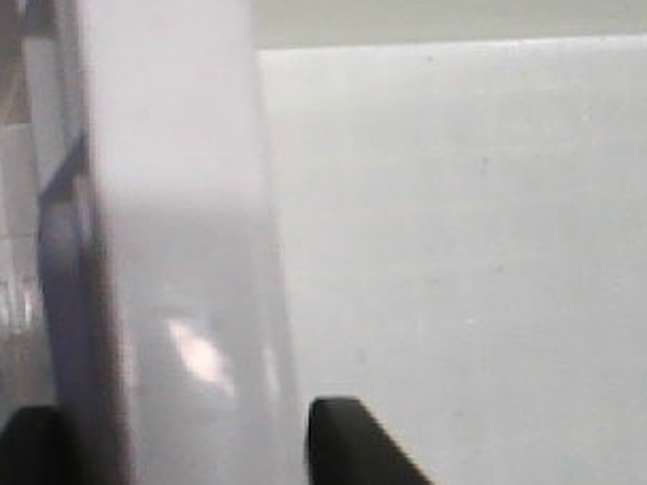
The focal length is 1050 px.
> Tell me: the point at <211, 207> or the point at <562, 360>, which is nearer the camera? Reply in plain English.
Measured from the camera, the closer of the point at <211, 207> and the point at <562, 360> is the point at <211, 207>.
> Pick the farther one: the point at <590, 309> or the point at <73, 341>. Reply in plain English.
Comparing how far the point at <590, 309> and the point at <73, 341> are from the camera, the farther is the point at <590, 309>.
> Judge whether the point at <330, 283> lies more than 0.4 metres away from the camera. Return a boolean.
false
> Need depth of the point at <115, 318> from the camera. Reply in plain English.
The range from the camera to the point at <115, 318> is 0.086 metres.
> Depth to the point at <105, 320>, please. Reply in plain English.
The range from the camera to the point at <105, 320> is 0.087 metres.
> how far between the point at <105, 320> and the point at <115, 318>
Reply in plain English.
The distance separating the point at <105, 320> and the point at <115, 318> is roughly 0.002 metres.
